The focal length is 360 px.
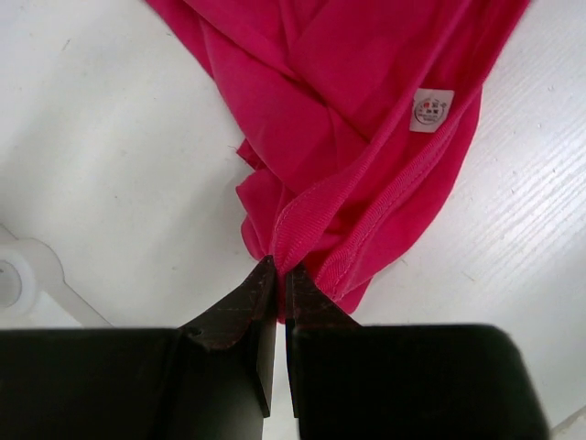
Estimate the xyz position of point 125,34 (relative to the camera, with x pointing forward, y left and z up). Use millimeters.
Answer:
(247, 118, 133)

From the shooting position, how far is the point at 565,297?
21.8 cm

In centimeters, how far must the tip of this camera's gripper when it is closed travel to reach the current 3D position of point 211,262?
12.4

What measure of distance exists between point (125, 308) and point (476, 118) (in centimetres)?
27.9

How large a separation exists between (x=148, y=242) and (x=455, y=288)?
21.8cm

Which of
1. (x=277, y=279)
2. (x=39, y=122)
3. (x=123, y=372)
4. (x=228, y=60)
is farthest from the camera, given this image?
(x=39, y=122)

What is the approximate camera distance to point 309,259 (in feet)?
0.513

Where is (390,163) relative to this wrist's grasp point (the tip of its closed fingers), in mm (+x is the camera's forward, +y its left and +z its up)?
(53, -59, 51)

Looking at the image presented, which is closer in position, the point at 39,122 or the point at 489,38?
the point at 489,38

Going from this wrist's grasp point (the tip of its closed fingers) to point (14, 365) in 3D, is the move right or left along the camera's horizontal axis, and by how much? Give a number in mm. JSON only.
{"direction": "left", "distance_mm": 19}

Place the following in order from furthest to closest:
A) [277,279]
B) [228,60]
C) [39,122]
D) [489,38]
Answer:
[39,122] → [228,60] → [489,38] → [277,279]

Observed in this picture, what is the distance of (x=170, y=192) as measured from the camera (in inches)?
10.14

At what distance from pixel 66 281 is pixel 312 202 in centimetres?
24.2

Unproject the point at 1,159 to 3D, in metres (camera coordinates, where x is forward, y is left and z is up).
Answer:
(0.281, 0.233, 0.052)

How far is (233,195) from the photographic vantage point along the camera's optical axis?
0.249 metres

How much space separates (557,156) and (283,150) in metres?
0.161

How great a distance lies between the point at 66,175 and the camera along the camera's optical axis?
27.2 centimetres

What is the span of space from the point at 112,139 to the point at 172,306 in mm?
131

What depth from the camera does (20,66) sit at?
0.266 metres

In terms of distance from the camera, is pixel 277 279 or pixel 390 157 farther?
pixel 390 157

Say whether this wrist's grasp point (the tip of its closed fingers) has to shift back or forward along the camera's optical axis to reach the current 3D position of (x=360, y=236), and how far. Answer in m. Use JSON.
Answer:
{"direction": "forward", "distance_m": 0.028}

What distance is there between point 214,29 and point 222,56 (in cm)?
1.7

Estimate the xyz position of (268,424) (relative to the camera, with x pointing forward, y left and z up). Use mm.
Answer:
(269, 20, -151)

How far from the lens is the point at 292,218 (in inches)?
5.74

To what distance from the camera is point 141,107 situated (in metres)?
0.252

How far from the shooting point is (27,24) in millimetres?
260

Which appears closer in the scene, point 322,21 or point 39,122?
point 322,21
